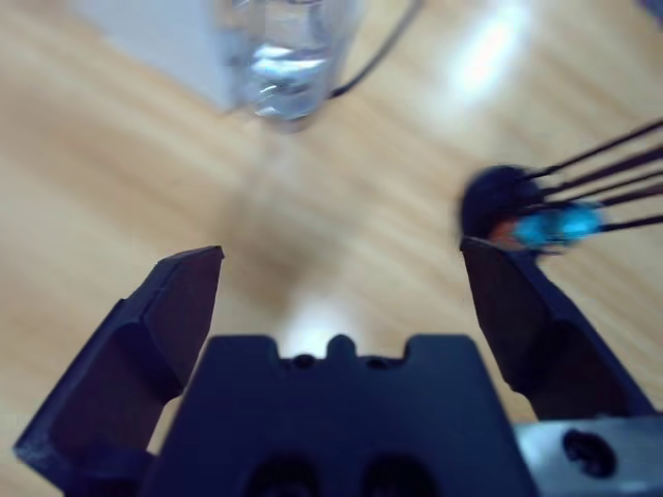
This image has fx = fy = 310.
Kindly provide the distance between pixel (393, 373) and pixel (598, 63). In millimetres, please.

488 mm.

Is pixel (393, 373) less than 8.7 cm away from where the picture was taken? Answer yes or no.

Yes.

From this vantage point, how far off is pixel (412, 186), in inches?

11.9 in.

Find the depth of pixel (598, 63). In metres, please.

0.348 m.

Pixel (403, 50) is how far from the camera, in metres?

0.307 m.

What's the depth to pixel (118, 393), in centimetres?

6.6 cm.

